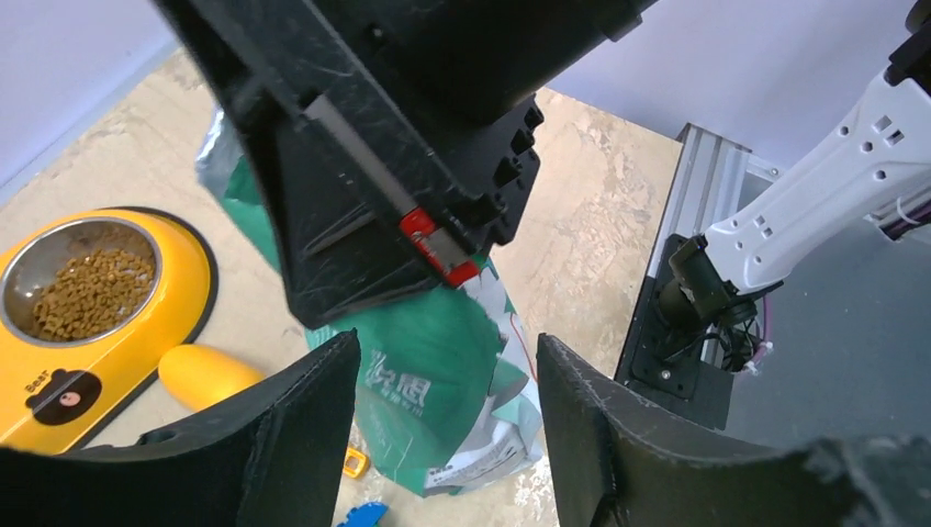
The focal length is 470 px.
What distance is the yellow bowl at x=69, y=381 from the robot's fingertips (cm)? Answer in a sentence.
The separation between the fingertips and the yellow bowl at x=69, y=381 measures 44.7 centimeters.
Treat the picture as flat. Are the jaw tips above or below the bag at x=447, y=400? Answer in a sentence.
The jaw tips appear above the bag at x=447, y=400 in the picture.
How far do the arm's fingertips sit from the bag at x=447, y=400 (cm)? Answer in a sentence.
The separation between the fingertips and the bag measures 2.1 centimeters.
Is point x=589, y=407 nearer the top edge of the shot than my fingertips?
No.
